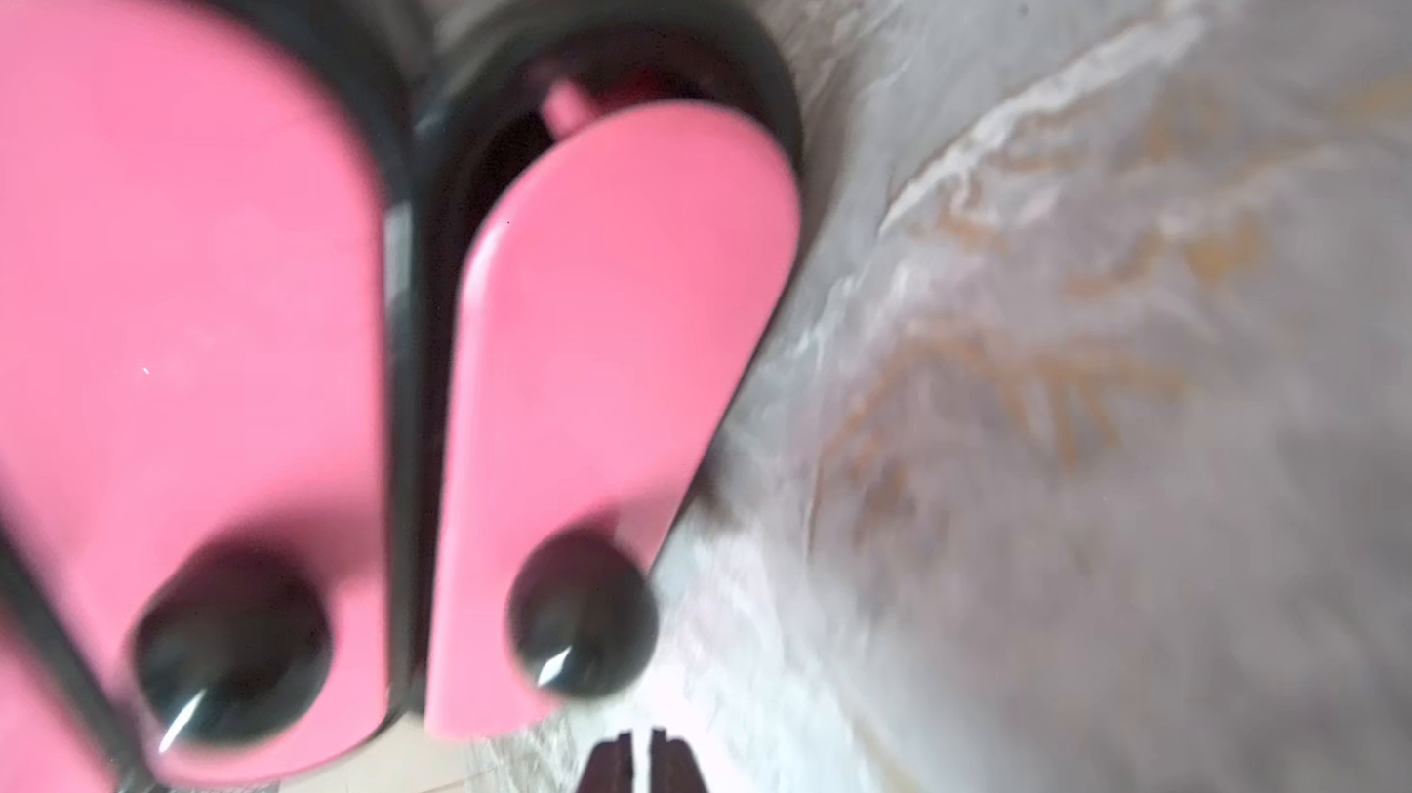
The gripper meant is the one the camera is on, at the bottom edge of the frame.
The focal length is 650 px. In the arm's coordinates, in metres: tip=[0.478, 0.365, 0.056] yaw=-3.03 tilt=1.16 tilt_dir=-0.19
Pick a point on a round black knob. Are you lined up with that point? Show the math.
Round black knob: pixel (582, 610)
Going straight down, the gripper lands at: (863, 702)
Error right in the image ≈ -0.027 m
Error up in the image ≈ 0.011 m
Image right, in the arm's axes = (cos(yaw), sin(yaw)) = (cos(-3.03), sin(-3.03)) = (-0.994, -0.111)
Image up, in the arm's axes = (-sin(yaw), cos(yaw)) = (0.111, -0.994)
Move = error right · image right + error up · image up = -0.027 · (-0.994, -0.111) + 0.011 · (0.111, -0.994) = (0.028, -0.008) m
Goal = tip + move = (0.478, 0.365) + (0.028, -0.008) = (0.506, 0.357) m
Length of the move = √(0.028² + (-0.008)²) = 0.029 m
Lined up (within 0.02 m)? 0.029 ≥ 0.02, so no
